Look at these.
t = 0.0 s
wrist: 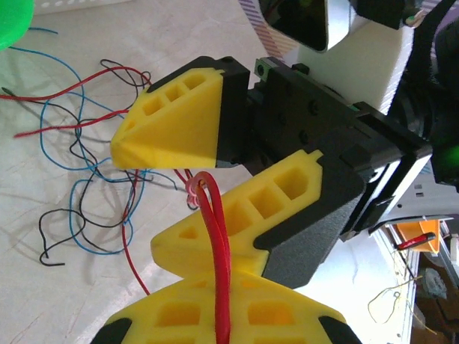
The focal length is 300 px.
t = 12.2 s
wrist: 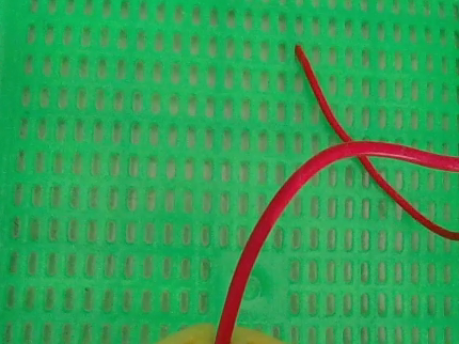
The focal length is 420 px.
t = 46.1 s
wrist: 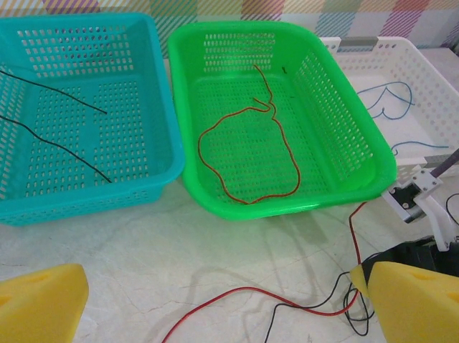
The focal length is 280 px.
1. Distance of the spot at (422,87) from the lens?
approximately 52.1 centimeters
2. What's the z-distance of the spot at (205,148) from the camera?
approximately 44.6 centimeters
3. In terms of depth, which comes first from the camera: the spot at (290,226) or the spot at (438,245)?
the spot at (438,245)
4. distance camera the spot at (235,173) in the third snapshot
approximately 42.8 centimeters
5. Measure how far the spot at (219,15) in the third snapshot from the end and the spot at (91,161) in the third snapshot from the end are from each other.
approximately 37.9 centimeters
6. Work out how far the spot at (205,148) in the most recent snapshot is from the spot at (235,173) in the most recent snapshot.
approximately 6.5 centimeters
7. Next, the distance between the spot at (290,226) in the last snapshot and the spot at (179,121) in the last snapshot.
approximately 20.8 centimeters
